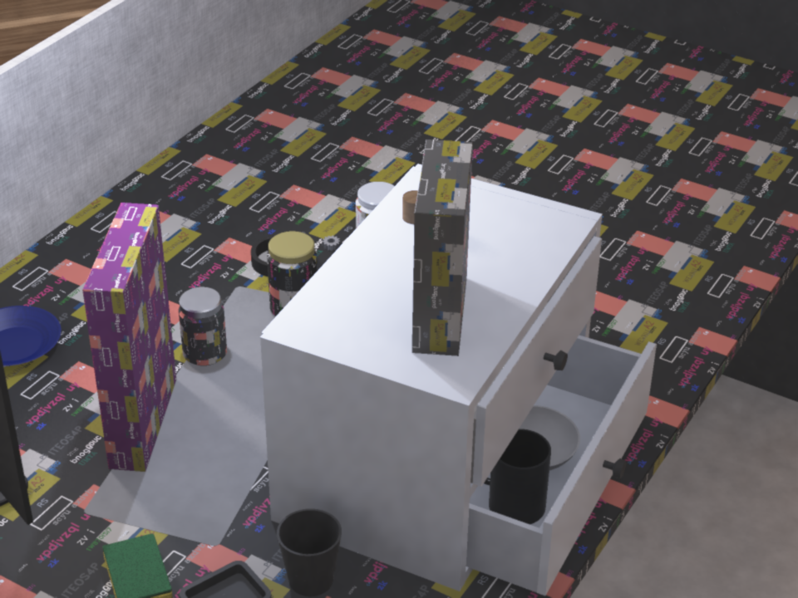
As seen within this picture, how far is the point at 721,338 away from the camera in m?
2.446

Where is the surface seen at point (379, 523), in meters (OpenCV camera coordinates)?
(-0.026, 0.297, 2.014)

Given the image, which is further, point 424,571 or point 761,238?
point 761,238

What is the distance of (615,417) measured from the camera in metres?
2.074

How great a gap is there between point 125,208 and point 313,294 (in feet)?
1.108

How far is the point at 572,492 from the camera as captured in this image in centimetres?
195.8

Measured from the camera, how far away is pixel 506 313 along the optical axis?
1962 millimetres

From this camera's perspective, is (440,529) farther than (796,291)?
No

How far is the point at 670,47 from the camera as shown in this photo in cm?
322.5

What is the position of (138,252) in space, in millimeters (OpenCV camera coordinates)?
(-352, -62, 2062)

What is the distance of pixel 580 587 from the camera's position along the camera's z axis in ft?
10.258

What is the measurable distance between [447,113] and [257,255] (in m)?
0.596

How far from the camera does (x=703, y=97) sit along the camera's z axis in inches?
120.43

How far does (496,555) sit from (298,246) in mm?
660

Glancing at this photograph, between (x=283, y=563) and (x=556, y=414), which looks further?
(x=556, y=414)

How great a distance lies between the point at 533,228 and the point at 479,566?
1.538 feet

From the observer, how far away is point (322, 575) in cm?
198.0
